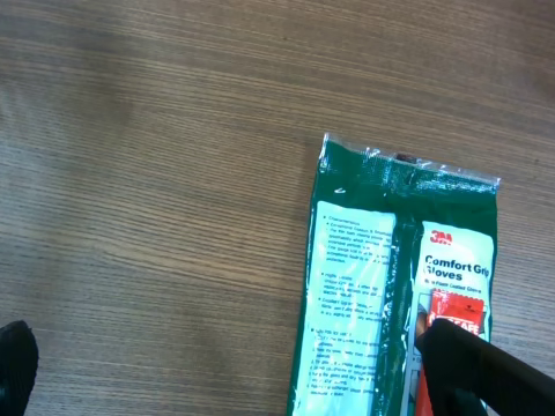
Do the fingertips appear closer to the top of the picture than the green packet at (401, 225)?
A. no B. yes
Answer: A
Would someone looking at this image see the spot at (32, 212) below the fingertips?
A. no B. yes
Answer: A
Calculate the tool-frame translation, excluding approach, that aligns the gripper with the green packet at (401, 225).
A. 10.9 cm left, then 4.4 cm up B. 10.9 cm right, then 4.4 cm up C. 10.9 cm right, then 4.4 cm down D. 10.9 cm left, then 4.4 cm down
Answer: C
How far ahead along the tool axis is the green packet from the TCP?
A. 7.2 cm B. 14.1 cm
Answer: B
